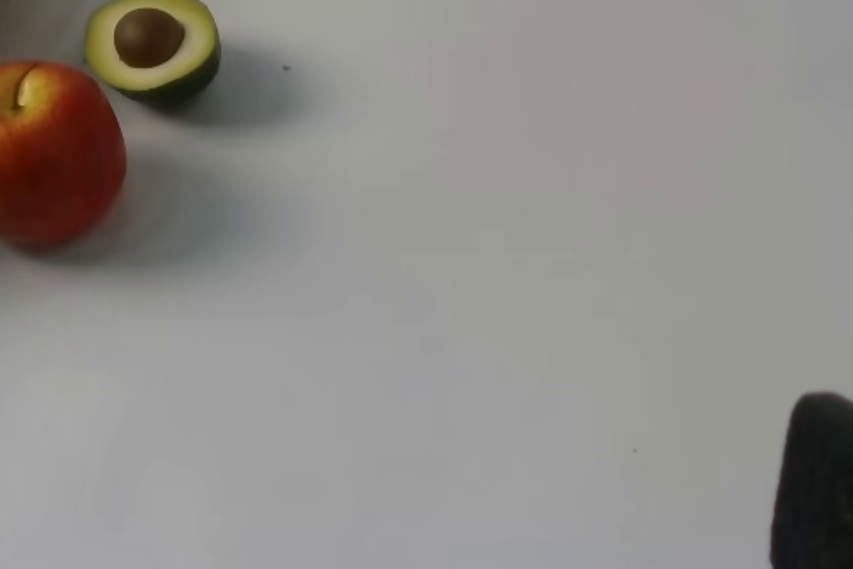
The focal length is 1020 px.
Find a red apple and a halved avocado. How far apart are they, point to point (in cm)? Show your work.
Red apple: pixel (29, 150), depth ≈ 42.7 cm
Halved avocado: pixel (150, 45), depth ≈ 49.8 cm
Difference across the image ≈ 6.4 cm
Depth difference = 49.8 − 42.7 = 7.1 cm
Total distance = √(difference across the image² + depth difference²) = √(6.4² + 7.1²) = 9.6 cm
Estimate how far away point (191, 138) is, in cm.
51.5
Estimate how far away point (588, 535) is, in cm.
37.2
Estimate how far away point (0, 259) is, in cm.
47.3
